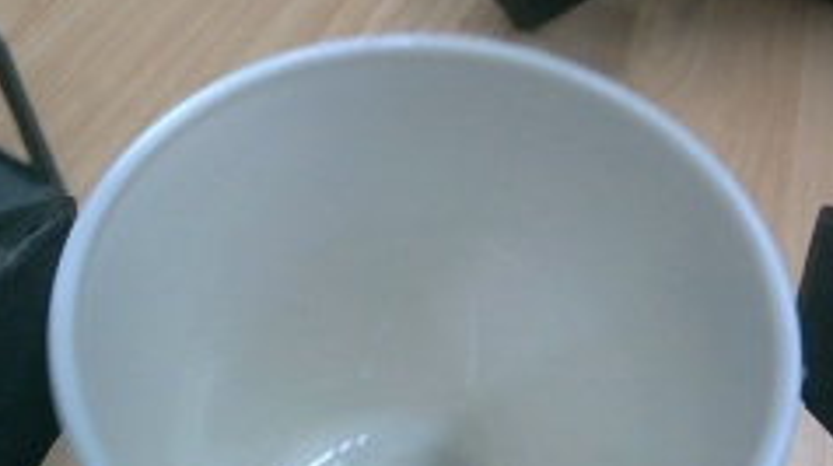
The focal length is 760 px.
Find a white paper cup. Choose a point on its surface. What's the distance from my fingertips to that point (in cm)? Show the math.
Where the fingertips would meet: at (436, 254), depth ≈ 11.2 cm
White paper cup: at (421, 331), depth ≈ 12.9 cm
Ahead = object depth - fingertip depth = 12.9 - 11.2 = 1.7 cm
Right of the fingertips ≈ -0.1 cm
Down from the fingertips ≈ 1.4 cm
Total distance = √(ahead² + right² + down²) = √(1.7² + (-0.1)² + 1.4²) = 2.2 cm
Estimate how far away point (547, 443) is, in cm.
12.1
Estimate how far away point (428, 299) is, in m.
0.124
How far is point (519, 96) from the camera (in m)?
0.098
